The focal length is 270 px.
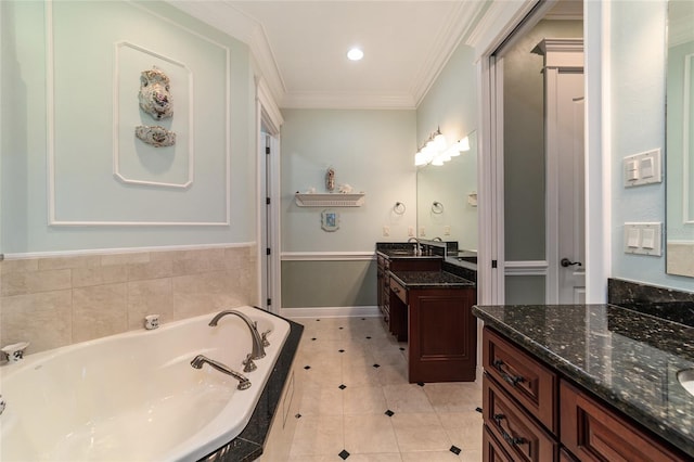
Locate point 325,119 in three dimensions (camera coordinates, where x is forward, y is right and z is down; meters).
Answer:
(3.59, -0.28, -1.45)

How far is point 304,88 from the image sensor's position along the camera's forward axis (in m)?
3.40

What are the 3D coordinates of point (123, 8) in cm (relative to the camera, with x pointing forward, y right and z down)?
(168, -137, -136)

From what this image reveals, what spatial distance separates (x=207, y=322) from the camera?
1878mm

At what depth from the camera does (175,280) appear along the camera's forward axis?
1864mm

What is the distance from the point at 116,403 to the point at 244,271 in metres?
1.04

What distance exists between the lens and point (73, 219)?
1521 millimetres

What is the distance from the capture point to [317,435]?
1617 mm

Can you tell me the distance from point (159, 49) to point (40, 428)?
7.09 ft

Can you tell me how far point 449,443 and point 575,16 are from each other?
305cm

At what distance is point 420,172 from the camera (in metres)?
3.54

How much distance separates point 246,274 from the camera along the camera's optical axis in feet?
7.33

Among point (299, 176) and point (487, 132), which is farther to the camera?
point (299, 176)

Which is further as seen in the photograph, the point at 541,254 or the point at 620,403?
the point at 541,254

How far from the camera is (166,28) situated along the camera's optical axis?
185cm

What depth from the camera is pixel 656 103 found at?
2.93 ft

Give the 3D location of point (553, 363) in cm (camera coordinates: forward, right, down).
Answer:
(64, 48, 31)

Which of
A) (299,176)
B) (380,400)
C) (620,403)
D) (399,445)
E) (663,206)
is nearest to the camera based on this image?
(620,403)

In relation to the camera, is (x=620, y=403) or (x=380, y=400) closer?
(x=620, y=403)

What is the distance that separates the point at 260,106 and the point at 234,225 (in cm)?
118

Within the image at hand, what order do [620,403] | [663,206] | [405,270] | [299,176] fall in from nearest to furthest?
[620,403], [663,206], [405,270], [299,176]

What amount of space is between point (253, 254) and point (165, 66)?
146 centimetres

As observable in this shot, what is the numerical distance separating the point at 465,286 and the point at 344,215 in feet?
6.22
